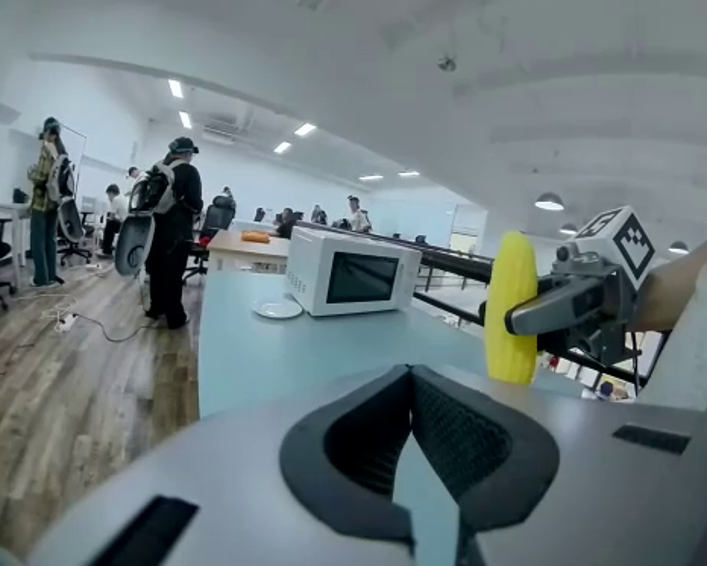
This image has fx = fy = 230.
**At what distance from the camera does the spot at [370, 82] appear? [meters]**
Close to 2.26 meters.

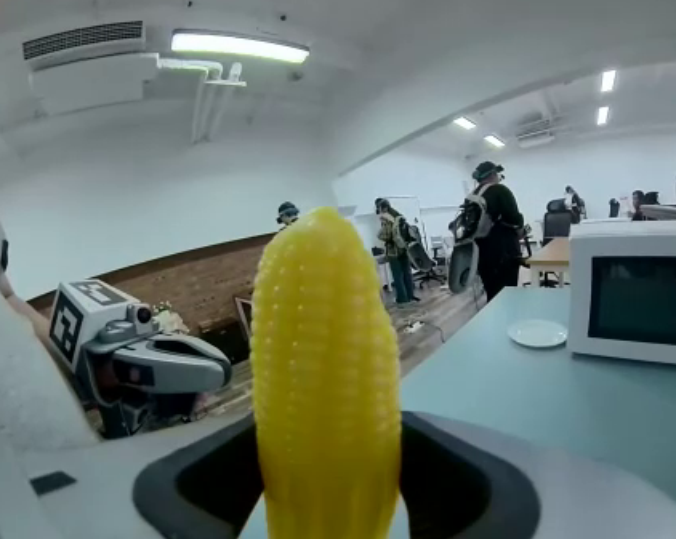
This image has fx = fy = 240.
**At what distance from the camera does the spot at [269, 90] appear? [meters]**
Close to 2.59 meters.

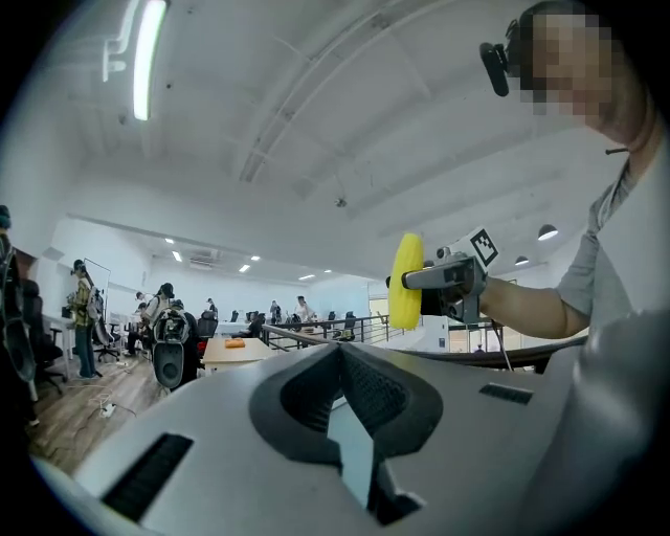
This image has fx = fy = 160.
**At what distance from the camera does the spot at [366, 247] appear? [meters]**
Close to 4.65 meters.

